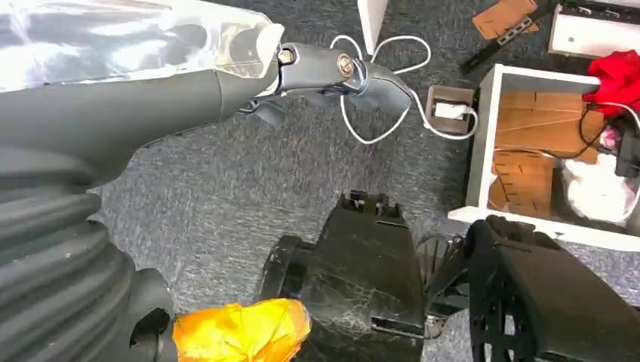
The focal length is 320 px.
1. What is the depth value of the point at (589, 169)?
~24.0 in
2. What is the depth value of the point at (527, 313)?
~9.7 in
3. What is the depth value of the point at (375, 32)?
~27.6 in
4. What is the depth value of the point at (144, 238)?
~31.3 in
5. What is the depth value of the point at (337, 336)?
~8.7 in
